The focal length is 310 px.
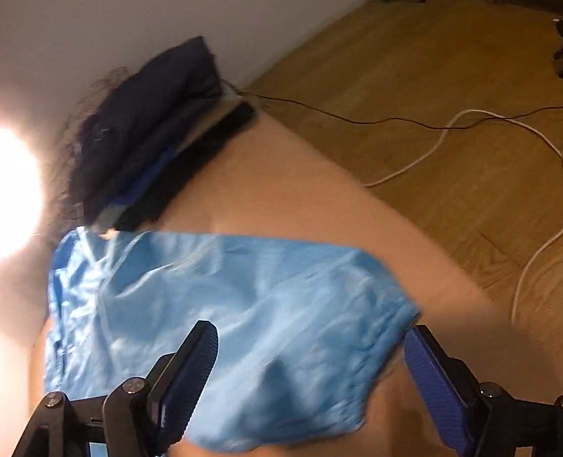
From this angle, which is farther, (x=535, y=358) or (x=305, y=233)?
(x=305, y=233)

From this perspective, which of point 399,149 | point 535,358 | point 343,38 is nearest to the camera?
point 535,358

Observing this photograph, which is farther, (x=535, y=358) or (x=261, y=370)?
(x=261, y=370)

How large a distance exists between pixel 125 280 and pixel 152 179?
0.433 feet

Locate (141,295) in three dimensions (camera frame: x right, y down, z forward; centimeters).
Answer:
(-14.5, 6.7, 28.4)

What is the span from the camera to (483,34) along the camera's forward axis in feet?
2.543

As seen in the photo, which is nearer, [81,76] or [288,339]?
[288,339]

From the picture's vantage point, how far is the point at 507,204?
52.5 centimetres

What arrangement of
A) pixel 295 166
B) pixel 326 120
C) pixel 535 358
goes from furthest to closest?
pixel 326 120
pixel 295 166
pixel 535 358

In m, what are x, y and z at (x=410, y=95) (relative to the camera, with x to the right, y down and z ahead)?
(0.403, -0.429, 0.842)

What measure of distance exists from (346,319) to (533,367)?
4.42 inches

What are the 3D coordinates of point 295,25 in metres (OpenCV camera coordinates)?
(0.053, -1.104, 1.384)

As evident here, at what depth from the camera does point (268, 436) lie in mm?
152

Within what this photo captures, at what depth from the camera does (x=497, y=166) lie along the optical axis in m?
0.575

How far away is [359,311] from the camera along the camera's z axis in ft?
0.548

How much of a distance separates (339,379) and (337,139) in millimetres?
884

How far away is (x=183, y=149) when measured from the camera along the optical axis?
14.61 inches

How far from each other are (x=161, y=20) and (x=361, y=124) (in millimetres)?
1122

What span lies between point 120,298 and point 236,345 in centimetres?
16.8

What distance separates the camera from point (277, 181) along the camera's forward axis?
1.037 feet

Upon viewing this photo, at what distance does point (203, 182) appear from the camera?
0.401 meters

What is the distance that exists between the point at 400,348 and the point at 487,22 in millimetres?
1329

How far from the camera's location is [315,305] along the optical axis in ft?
0.612
